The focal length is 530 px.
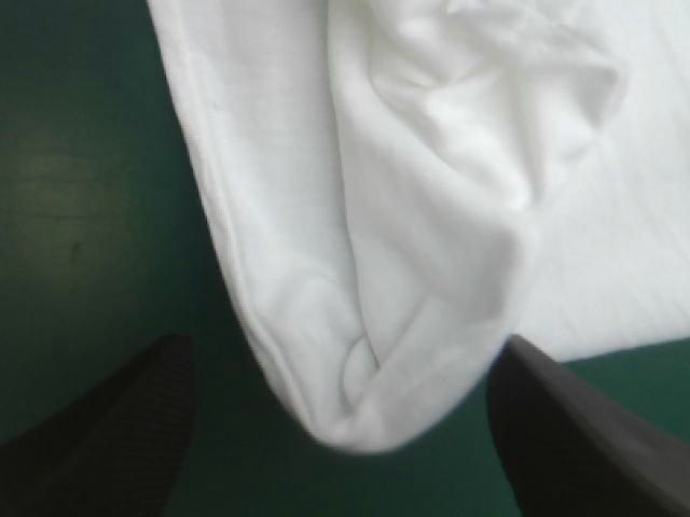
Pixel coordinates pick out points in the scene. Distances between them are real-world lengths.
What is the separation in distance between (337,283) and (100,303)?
60mm

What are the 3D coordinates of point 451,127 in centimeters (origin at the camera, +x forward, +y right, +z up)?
(10.8, 2.2, 2.1)

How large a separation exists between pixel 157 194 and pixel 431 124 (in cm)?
6.6

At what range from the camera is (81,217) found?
129 millimetres

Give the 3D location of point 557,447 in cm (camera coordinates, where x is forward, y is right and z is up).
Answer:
(8.8, 3.5, -3.5)

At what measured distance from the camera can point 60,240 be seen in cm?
13.0

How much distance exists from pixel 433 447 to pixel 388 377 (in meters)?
0.047

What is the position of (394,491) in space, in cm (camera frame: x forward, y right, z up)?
(15.0, 1.5, -7.3)

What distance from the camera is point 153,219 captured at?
0.425 ft

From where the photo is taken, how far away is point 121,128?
124 mm

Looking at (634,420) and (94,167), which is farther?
(94,167)

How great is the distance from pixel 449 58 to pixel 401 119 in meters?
0.016

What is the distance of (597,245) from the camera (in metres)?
0.132

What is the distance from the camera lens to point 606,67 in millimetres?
97

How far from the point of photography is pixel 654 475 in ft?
0.220

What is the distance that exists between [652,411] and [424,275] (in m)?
0.082

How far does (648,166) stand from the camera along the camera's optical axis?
128 millimetres

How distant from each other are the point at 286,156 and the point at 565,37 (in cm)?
6.3

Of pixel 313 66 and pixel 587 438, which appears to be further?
pixel 313 66

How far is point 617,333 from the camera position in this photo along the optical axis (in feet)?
0.454
